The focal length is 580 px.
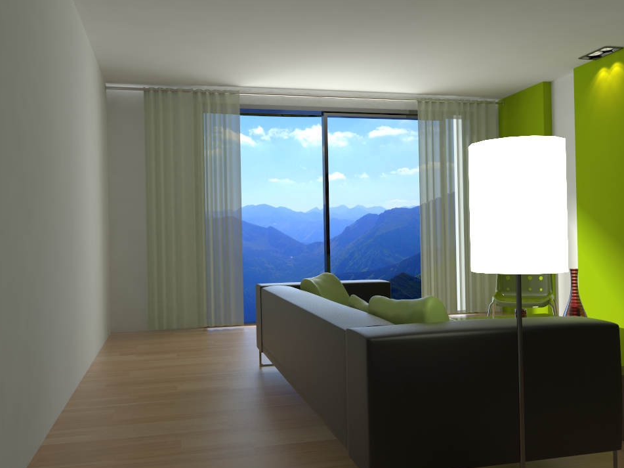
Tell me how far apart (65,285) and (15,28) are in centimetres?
162

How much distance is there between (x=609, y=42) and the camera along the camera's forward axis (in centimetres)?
517

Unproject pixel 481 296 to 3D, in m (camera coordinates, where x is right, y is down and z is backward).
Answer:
(2.05, 0.75, -7.07)

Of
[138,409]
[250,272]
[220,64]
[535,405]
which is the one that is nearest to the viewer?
[535,405]

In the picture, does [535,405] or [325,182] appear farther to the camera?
[325,182]

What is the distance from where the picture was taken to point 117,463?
2.52m

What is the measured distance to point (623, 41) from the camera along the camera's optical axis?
5.15 m

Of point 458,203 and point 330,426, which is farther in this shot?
point 458,203

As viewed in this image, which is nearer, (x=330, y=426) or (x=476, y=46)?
(x=330, y=426)

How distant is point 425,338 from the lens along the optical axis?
6.57 ft

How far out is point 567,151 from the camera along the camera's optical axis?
6207 millimetres

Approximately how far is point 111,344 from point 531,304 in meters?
3.77

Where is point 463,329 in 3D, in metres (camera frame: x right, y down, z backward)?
(0.53, 0.34, -2.06)

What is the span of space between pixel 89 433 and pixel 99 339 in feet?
7.72

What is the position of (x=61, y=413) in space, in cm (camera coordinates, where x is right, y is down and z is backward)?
(-141, 101, -327)

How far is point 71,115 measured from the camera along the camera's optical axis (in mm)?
3836

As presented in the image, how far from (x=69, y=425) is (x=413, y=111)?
529 cm

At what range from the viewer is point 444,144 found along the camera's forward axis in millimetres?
6985

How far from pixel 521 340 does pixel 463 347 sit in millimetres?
270

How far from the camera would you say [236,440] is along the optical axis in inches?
109

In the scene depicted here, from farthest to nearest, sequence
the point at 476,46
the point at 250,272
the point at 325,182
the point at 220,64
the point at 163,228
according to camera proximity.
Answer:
the point at 250,272 → the point at 325,182 → the point at 163,228 → the point at 220,64 → the point at 476,46

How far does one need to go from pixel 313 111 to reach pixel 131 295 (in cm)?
290

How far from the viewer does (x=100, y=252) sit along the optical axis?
17.4 ft
